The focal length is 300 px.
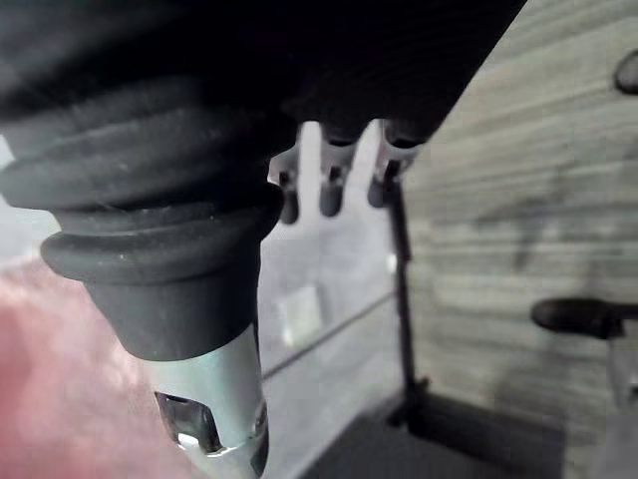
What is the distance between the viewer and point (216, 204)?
60 millimetres

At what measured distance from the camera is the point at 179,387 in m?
0.08

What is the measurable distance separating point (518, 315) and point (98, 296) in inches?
30.16

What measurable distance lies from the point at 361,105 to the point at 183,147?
0.176 feet

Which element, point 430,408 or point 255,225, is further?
point 430,408

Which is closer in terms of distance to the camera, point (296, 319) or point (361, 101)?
point (361, 101)

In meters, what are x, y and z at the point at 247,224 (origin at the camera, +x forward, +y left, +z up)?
(0.064, 0.013, 0.006)

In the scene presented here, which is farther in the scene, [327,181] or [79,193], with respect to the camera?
[327,181]

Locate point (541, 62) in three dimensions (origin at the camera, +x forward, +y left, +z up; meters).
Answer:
(0.502, -0.391, 0.319)

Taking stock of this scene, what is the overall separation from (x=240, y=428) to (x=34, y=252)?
12.66 inches

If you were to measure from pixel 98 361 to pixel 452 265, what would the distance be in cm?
68.6

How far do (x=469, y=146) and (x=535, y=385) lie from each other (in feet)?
1.76

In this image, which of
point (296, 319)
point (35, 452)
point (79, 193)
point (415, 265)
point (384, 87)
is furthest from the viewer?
point (415, 265)

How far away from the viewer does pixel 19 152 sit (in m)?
0.05

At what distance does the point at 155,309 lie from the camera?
0.07m

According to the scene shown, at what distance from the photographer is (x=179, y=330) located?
0.07m

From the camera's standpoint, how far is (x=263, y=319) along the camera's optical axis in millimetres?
482

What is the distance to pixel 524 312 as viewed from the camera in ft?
2.07

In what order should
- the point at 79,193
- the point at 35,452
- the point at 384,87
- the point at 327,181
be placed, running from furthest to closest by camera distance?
1. the point at 35,452
2. the point at 327,181
3. the point at 384,87
4. the point at 79,193

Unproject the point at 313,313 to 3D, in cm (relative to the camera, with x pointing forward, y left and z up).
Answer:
(56.0, -0.6, -11.6)

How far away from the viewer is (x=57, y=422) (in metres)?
0.27

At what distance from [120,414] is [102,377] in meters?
0.04

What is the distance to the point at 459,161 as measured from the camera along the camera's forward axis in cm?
63.7
